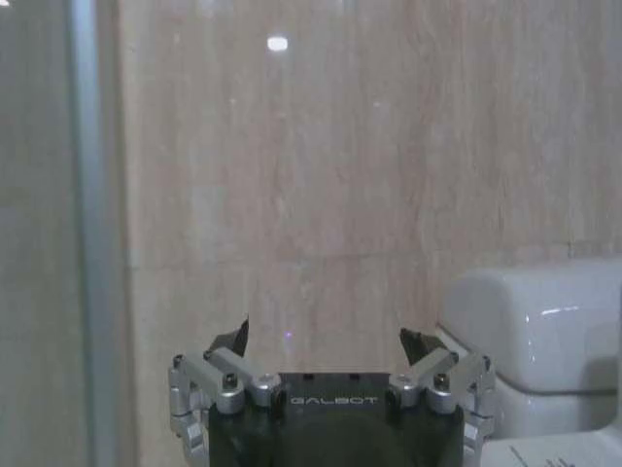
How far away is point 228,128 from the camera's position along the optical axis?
1.278 feet

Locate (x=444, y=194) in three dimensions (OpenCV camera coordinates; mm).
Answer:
(170, -46, 410)

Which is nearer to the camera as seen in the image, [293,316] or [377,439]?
[377,439]

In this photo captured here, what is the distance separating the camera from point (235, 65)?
1.274 feet

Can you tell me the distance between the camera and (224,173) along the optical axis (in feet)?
1.282

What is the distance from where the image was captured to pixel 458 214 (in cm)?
41.2

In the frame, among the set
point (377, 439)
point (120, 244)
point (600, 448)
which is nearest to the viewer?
point (377, 439)

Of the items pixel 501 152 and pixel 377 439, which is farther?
pixel 501 152

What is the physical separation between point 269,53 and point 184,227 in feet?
0.632

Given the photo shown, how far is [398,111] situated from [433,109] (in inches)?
1.84

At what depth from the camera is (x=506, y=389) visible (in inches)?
9.95

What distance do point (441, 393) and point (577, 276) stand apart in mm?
233

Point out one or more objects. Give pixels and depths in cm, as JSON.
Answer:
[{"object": "white tank", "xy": [539, 326], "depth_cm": 24.7}]

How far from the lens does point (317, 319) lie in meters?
0.405

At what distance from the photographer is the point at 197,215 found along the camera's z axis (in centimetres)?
39.0

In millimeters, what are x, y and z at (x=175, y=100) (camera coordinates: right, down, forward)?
(-170, -129, 385)

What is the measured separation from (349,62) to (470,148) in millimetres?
179

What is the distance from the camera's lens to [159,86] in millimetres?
383
